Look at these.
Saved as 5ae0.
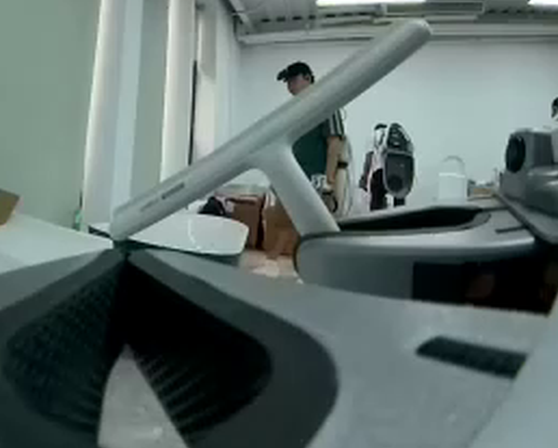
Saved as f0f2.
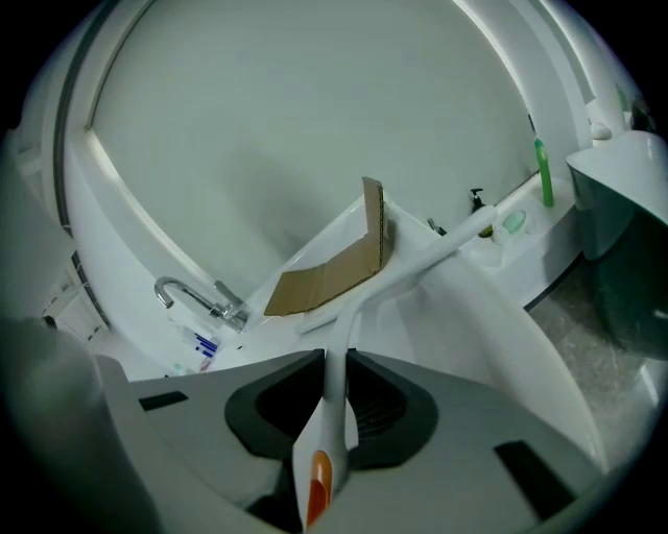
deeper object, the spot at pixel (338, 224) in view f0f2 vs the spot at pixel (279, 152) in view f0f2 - the spot at pixel (279, 152) in view f0f2
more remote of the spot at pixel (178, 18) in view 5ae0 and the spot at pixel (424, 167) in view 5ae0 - the spot at pixel (424, 167) in view 5ae0
